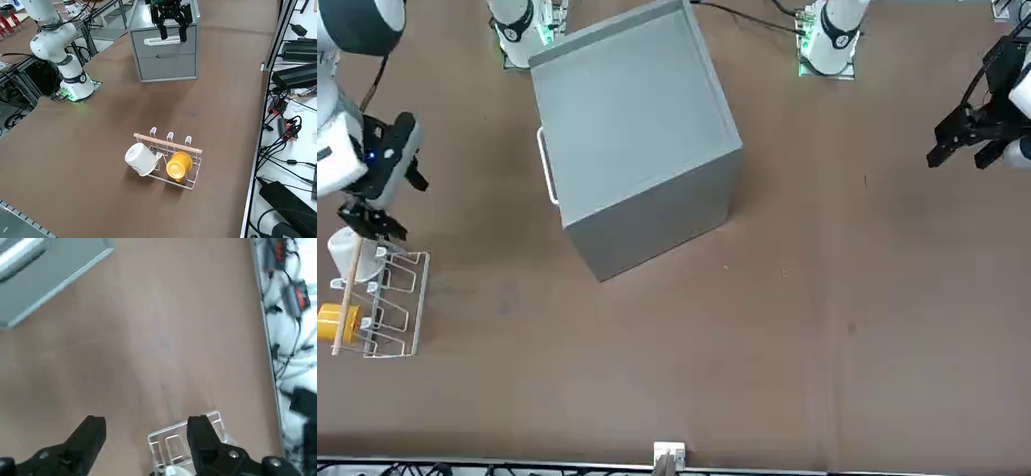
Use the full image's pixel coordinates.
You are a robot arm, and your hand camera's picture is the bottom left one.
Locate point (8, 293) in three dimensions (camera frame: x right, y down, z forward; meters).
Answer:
(-0.301, -0.129, 0.376)

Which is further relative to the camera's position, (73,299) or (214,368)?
(214,368)

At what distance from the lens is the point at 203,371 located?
0.563 m

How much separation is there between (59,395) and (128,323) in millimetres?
278

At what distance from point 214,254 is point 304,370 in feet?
1.480

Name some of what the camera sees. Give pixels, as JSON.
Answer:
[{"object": "white wire rack", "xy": [173, 446]}]

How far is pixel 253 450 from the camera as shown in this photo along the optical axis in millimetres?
622

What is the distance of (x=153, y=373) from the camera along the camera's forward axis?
549 mm

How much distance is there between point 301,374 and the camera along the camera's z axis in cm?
59.8

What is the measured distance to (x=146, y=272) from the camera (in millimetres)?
506

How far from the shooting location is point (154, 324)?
1.734 feet

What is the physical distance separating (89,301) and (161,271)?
0.674 ft

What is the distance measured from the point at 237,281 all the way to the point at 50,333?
1.743 ft

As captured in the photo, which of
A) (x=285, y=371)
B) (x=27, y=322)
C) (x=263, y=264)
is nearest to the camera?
(x=27, y=322)

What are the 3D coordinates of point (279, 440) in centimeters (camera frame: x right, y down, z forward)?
(39.3, 26.8, 62.7)

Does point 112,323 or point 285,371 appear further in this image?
point 285,371

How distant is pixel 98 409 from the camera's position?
1.796 feet

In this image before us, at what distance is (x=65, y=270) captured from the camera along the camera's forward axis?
0.436 m
